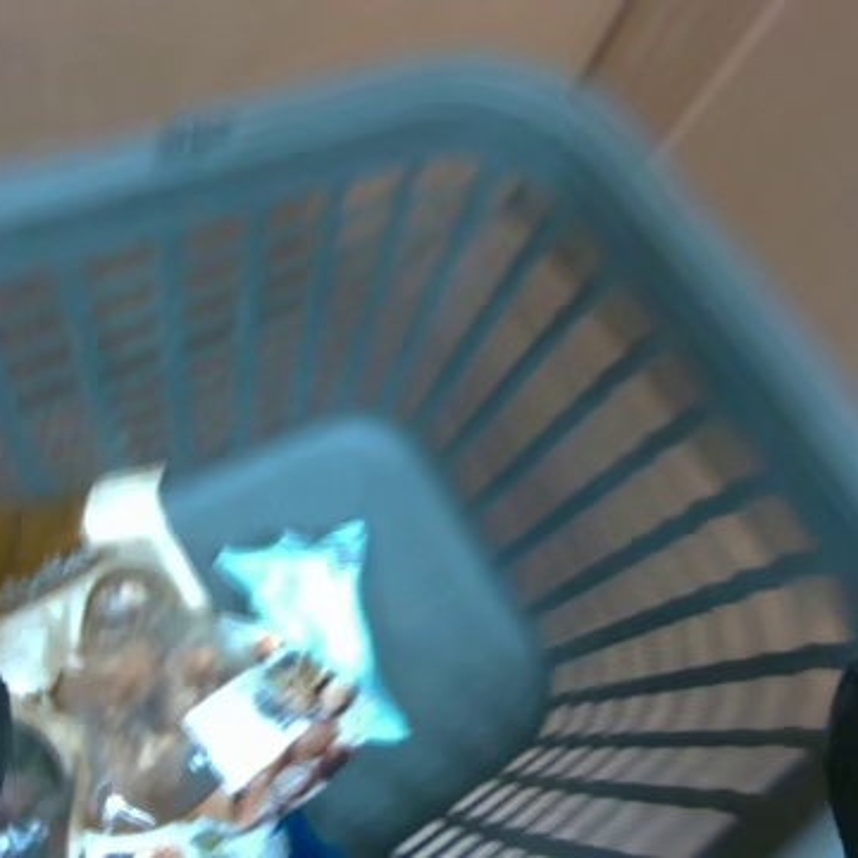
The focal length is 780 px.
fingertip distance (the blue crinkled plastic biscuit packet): 0.36 m.
